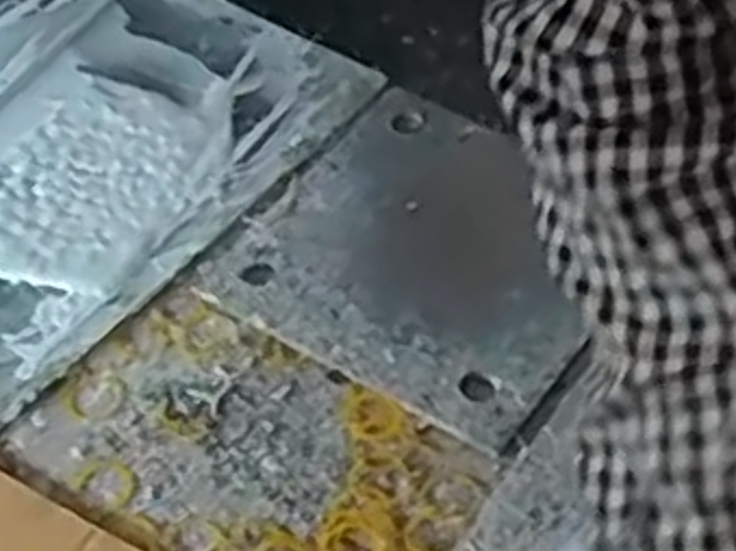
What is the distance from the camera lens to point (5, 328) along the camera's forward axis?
0.68 meters

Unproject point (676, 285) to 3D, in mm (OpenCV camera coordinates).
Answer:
(96, 3, 407)

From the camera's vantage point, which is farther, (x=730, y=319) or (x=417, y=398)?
(x=417, y=398)

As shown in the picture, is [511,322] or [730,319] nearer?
[730,319]

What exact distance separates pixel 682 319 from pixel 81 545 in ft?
1.03

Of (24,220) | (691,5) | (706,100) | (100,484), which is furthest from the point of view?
(24,220)

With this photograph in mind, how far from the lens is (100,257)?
0.71 metres

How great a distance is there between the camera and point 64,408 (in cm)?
65.2

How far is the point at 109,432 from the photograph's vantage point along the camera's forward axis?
2.107 feet

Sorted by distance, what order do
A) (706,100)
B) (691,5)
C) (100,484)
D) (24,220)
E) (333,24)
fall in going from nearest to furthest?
(691,5) < (706,100) < (100,484) < (24,220) < (333,24)

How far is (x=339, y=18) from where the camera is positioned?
1909mm

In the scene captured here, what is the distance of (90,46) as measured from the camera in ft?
2.74

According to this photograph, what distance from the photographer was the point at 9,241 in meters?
0.72

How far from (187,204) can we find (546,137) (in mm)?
359

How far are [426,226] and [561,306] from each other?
0.09 m

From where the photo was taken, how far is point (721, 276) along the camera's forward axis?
393 mm

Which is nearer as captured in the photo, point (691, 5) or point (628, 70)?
point (691, 5)

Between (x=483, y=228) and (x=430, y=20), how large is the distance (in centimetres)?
125.5

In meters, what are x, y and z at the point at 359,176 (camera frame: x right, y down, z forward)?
(-0.005, -0.057, 0.749)

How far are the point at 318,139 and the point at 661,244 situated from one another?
0.40 metres

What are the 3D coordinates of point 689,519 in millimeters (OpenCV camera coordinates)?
(101, 77, 411)

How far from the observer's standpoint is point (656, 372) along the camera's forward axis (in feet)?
1.34

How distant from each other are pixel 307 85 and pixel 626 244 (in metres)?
0.41
